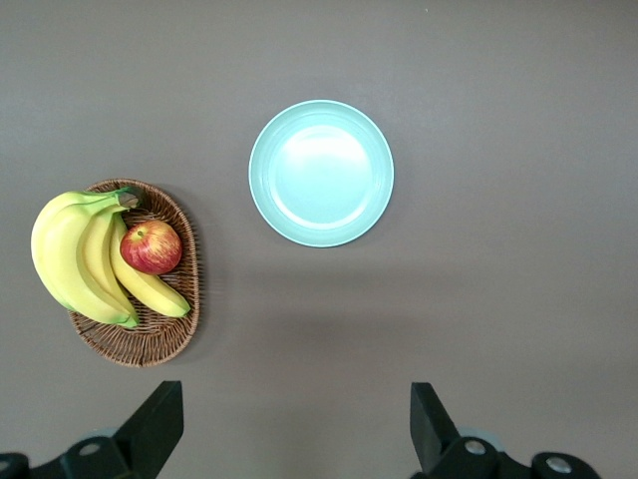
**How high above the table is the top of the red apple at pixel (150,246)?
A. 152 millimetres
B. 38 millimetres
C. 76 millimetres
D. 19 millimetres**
C

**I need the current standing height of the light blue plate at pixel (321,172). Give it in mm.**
21 millimetres

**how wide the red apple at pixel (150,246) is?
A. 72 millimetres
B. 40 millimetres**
A

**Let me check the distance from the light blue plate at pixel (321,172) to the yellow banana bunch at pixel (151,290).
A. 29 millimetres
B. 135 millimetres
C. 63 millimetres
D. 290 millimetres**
D

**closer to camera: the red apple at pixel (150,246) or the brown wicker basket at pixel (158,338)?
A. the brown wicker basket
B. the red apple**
B

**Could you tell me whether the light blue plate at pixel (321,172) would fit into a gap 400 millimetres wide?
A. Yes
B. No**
A

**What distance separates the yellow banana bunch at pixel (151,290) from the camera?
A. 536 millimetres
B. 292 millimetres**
A

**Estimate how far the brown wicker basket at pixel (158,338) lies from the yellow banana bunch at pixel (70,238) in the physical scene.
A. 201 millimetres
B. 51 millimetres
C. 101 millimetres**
A

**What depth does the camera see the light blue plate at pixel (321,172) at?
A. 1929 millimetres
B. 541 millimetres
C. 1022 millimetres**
B

